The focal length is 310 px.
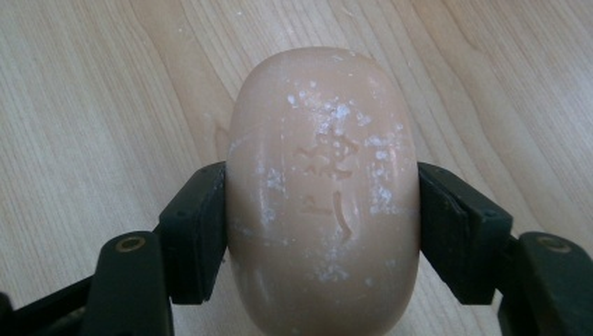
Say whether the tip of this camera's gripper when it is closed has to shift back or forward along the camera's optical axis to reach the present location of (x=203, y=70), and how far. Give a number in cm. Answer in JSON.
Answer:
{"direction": "forward", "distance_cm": 3.1}

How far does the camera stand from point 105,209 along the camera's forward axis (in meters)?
0.134

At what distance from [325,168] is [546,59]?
0.144 meters

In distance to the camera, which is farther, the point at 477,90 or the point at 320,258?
the point at 477,90

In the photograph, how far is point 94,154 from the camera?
0.452 feet

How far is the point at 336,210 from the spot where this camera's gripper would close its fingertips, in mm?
37

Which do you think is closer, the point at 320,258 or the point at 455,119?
the point at 320,258

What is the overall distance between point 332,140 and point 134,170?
101 mm

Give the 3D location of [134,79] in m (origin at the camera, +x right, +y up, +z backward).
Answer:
(-0.076, 0.042, -0.143)

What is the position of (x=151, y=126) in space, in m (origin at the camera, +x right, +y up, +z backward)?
(-0.066, 0.019, -0.140)

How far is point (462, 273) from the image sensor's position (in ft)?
0.234

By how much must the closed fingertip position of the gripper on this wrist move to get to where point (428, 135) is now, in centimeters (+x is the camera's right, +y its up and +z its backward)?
(5.2, 2.2, -2.8)

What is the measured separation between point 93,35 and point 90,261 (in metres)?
0.106

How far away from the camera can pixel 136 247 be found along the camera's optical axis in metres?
0.064

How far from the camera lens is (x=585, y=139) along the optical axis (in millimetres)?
141

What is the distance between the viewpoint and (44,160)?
0.137 m

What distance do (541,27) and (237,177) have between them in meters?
0.169

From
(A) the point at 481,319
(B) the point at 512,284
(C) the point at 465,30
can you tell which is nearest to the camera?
(B) the point at 512,284

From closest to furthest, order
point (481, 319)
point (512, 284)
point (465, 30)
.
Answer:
1. point (512, 284)
2. point (481, 319)
3. point (465, 30)

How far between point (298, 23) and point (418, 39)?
59 millimetres

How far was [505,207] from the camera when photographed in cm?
13.6

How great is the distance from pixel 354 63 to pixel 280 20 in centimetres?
7.7

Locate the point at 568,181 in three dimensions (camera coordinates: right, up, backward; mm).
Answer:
(124, -6, -138)

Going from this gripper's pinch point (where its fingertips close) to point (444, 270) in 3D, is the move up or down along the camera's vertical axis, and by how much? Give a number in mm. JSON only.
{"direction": "down", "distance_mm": 20}

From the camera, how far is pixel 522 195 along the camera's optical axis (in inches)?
5.38

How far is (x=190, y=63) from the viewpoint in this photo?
14.4 cm
